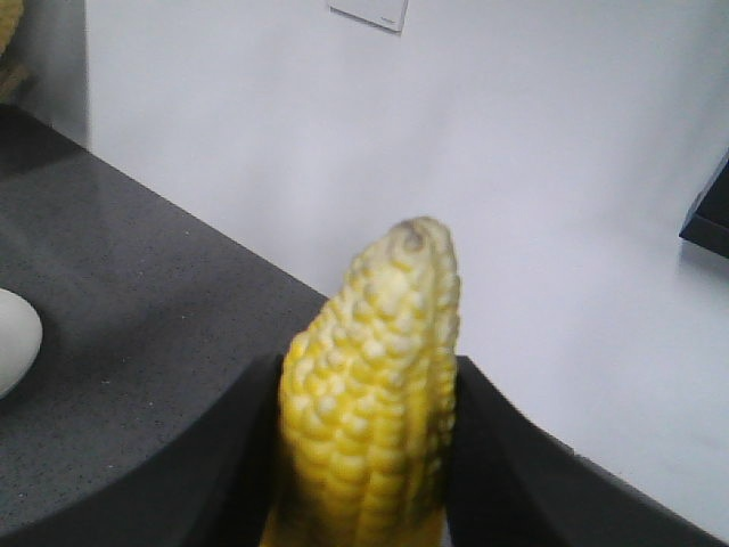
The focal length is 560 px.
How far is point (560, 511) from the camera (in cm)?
6.5
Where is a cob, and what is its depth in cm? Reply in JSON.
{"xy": [368, 396], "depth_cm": 9.3}
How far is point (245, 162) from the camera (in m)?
0.751
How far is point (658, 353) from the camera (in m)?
0.531
